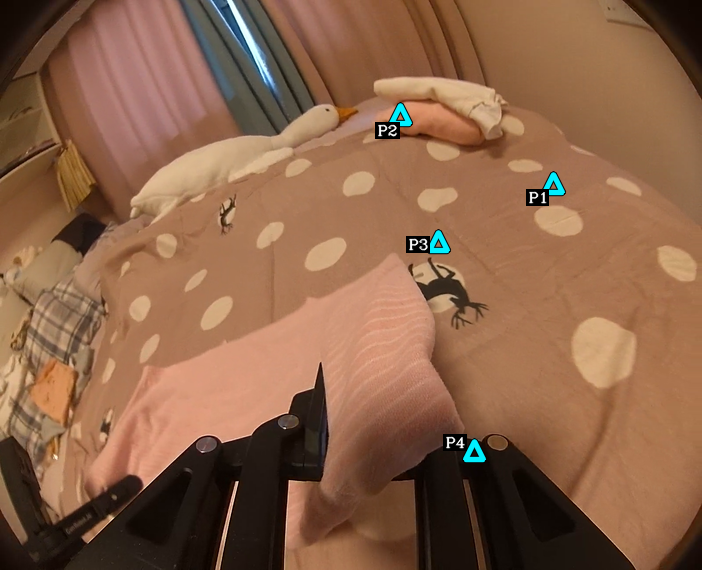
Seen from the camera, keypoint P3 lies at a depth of 12in.
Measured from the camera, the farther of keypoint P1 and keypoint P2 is keypoint P2.
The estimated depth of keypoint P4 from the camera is 3in.
